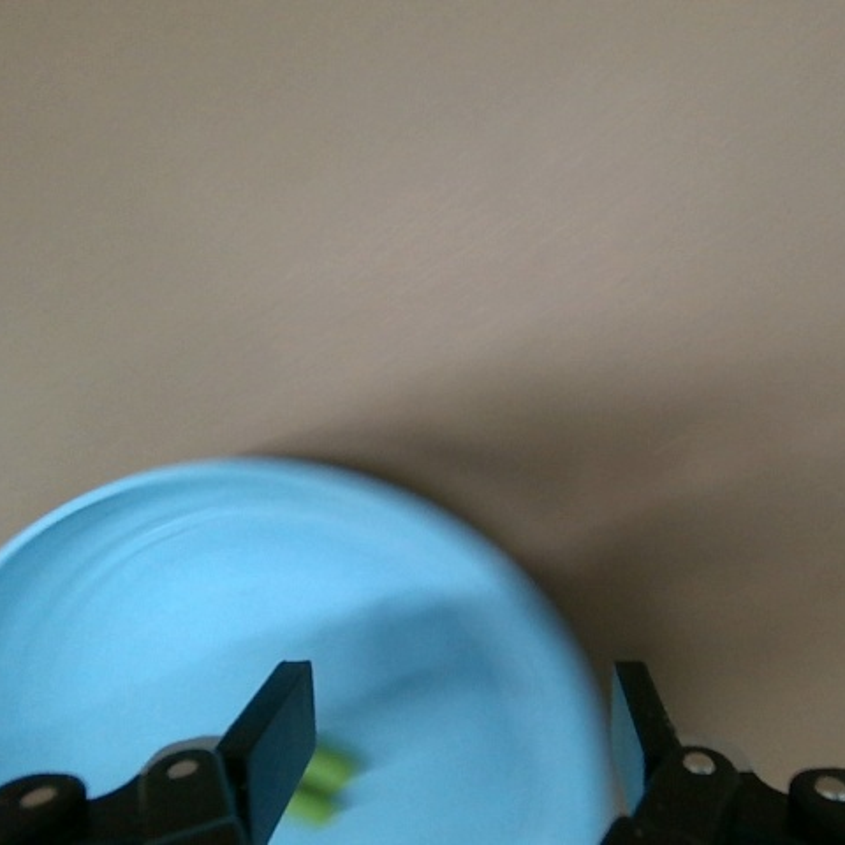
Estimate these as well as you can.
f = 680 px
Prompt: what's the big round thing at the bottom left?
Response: a blue plate or shallow dish

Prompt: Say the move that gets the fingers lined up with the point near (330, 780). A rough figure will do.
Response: 2 inches left / 2 inches down

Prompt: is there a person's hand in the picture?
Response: no, there isn't

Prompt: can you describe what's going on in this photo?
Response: a round blue plate or shallow dish sits on a plain beige-brown surface, with a blurry green item in it that's partly hidden. two black gripper fingers reach in from the bottom edge, and soft shadows fall across the dish and the surface.

